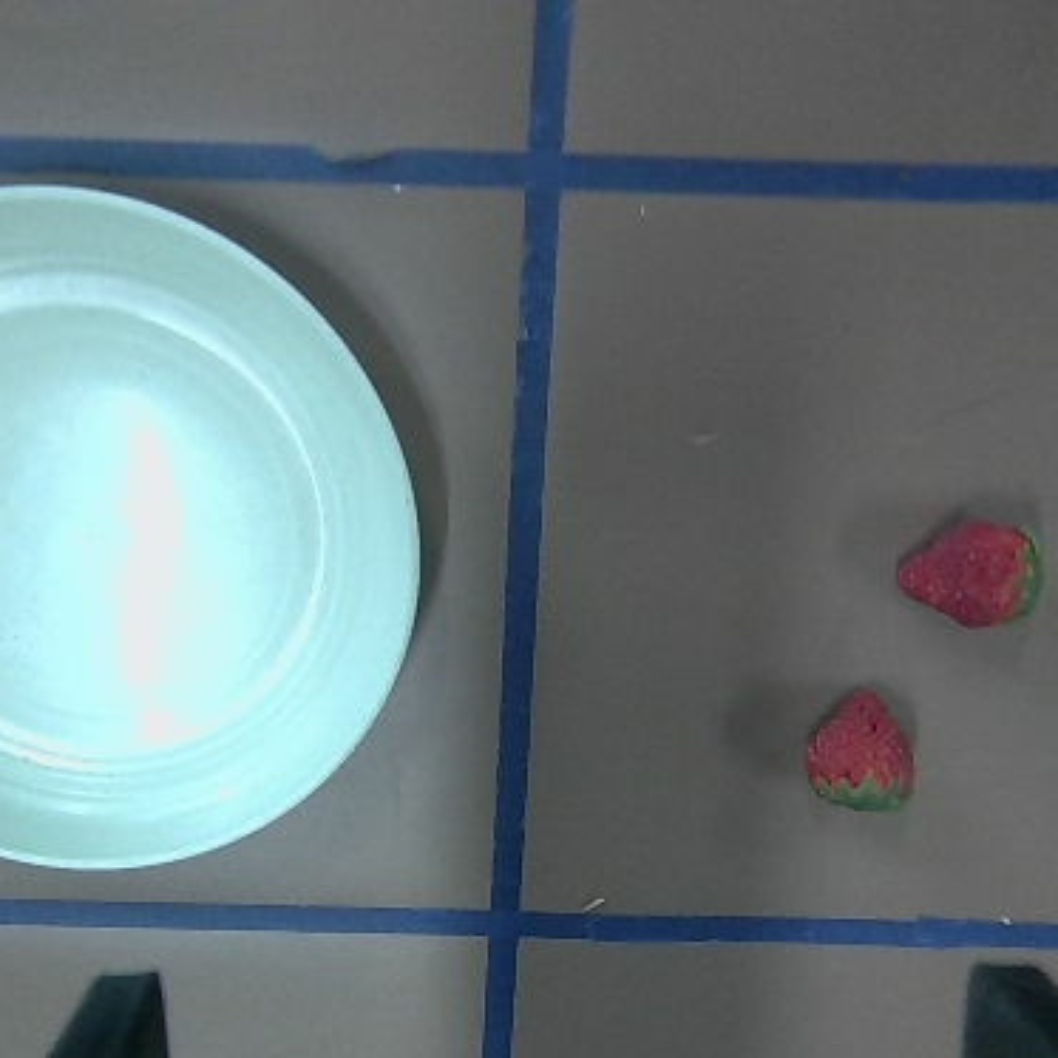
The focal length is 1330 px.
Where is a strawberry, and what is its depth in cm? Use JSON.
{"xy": [858, 758], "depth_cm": 39.4}
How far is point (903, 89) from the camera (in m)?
0.358
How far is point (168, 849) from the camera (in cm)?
40.6
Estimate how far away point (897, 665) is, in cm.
41.1
